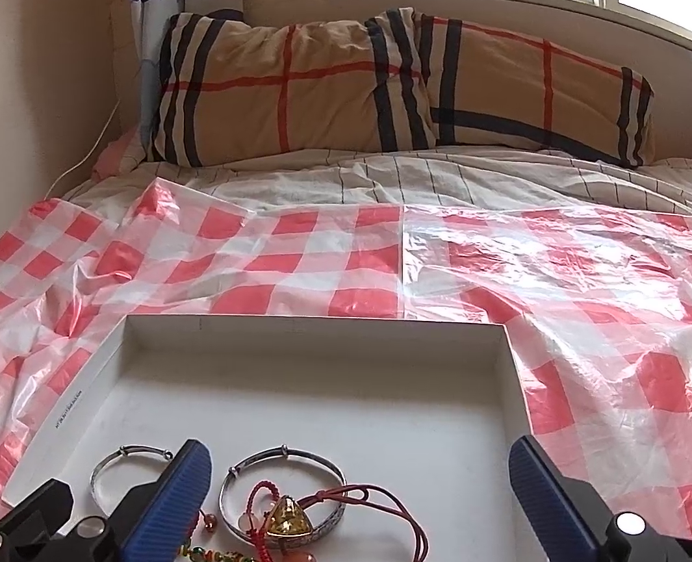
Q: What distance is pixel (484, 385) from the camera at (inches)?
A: I'd estimate 9.7 inches.
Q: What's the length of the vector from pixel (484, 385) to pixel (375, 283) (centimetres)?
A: They're about 16.4 centimetres apart.
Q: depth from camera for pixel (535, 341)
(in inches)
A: Around 10.4 inches.
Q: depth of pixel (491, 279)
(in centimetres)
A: 37.5 centimetres or so.
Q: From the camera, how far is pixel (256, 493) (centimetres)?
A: About 18.0 centimetres from the camera.
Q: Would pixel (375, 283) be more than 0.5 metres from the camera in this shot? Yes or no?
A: No.
